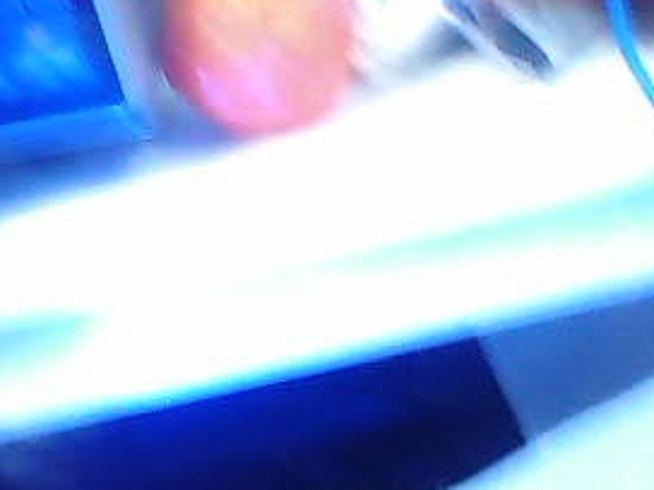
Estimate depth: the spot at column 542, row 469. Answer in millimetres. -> 522 mm
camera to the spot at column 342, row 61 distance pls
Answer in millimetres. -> 446 mm
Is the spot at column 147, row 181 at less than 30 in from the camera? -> Yes
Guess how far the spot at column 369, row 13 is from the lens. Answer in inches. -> 18.1 in
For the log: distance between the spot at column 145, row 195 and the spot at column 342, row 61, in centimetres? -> 9.5 cm
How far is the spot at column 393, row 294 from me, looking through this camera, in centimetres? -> 44.6 cm
